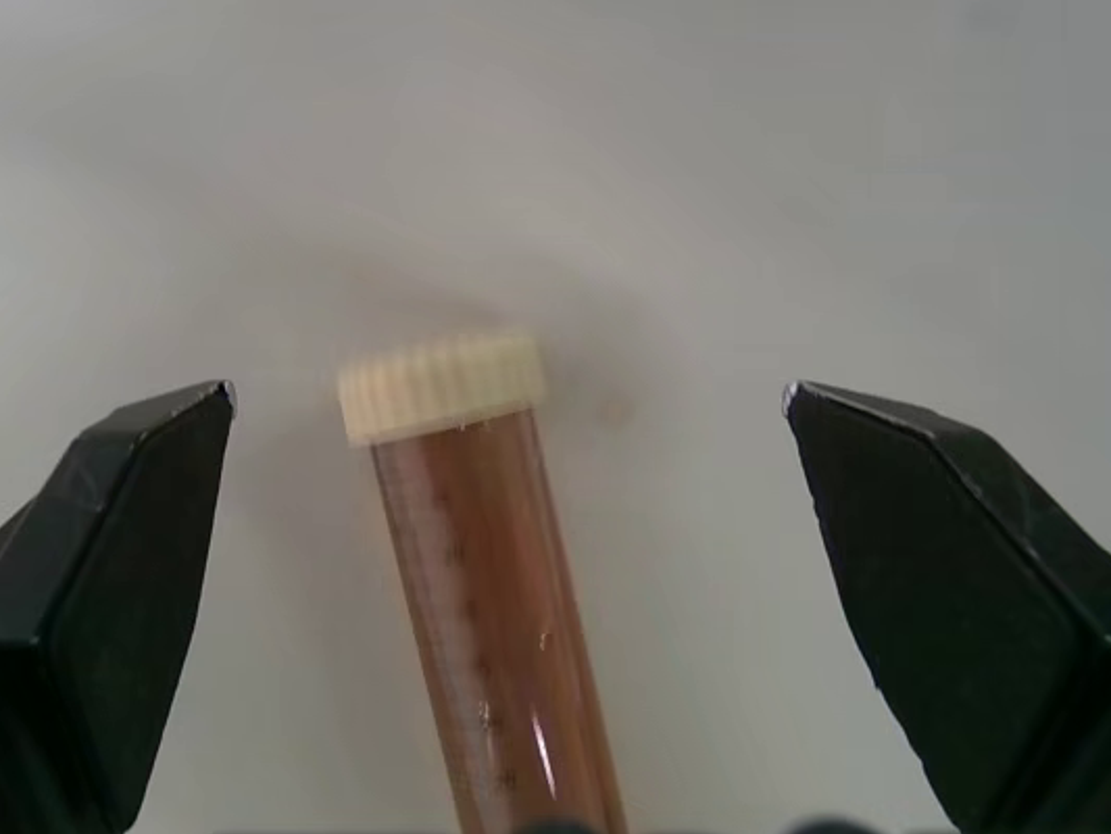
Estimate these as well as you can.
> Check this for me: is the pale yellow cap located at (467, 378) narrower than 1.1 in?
yes
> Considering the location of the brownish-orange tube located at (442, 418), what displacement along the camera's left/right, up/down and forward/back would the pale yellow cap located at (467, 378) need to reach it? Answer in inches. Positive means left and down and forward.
(0.1, 0.2, 0.0)
